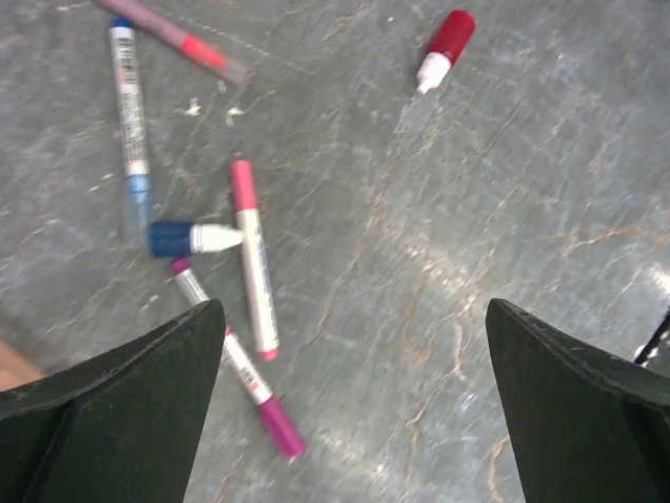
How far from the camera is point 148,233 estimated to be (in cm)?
26.5

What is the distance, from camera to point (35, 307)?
0.886 feet

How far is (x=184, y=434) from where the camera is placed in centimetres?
11.7

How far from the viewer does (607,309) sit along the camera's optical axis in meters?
0.322

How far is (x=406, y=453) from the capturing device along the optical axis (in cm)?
30.0

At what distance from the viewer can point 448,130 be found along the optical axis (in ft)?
1.008

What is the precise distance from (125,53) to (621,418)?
0.975 feet

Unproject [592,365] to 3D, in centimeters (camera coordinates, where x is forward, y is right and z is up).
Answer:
(8.7, 5.1, -2.3)

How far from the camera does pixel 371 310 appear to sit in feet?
0.977

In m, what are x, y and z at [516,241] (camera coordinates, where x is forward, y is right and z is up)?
(0.313, 0.129, 0.007)

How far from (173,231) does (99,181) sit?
0.057 meters

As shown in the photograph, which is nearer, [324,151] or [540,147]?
[324,151]

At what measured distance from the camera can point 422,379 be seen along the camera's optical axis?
302 millimetres

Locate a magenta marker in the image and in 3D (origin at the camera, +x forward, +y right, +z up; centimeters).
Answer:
[249, 372], at (27.7, -5.1, -7.3)

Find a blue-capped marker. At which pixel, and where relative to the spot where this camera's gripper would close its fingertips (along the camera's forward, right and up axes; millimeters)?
[191, 238], offset (117, -89, 27)

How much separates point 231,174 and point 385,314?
0.436 feet

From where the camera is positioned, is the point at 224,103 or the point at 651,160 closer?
the point at 224,103

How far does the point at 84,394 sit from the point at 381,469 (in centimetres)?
26.0

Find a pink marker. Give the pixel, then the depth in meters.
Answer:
(253, 257), 0.279 meters

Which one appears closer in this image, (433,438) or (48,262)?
(48,262)
